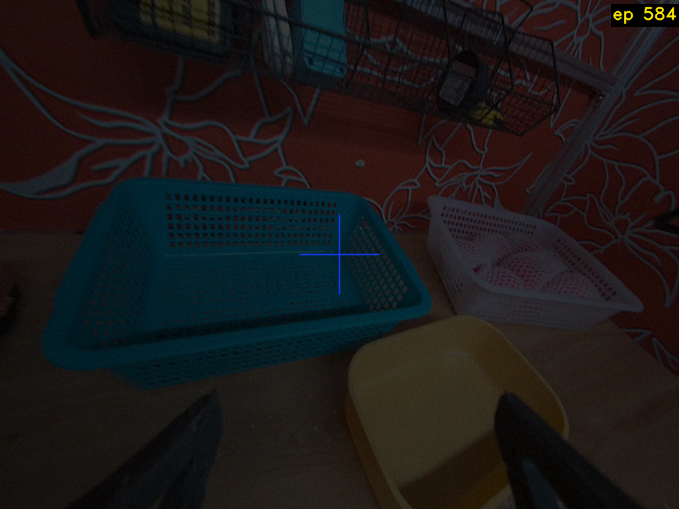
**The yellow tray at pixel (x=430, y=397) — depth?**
14.1 inches

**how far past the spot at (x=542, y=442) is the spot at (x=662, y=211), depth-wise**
19.5 inches

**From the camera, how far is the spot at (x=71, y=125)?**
15.2 inches

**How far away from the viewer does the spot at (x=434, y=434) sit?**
12.8 inches

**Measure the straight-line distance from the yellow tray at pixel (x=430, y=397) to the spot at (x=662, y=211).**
26.2 inches

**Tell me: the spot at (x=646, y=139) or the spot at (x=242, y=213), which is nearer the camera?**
The spot at (x=242, y=213)

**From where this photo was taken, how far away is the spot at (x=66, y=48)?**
13.4 inches

